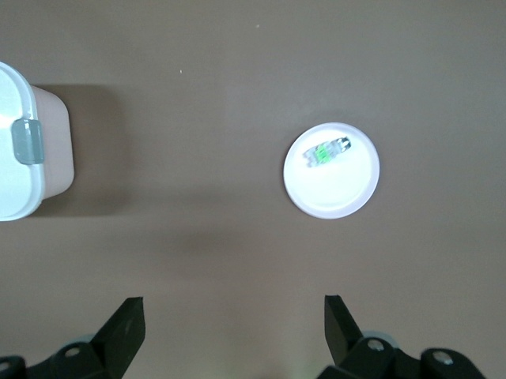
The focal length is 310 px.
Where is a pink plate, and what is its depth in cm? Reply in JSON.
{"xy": [331, 198], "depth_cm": 61.0}
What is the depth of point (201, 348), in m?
0.663
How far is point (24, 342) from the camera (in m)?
0.659
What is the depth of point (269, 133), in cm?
59.6
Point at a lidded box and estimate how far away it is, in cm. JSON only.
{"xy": [20, 143], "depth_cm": 44.1}
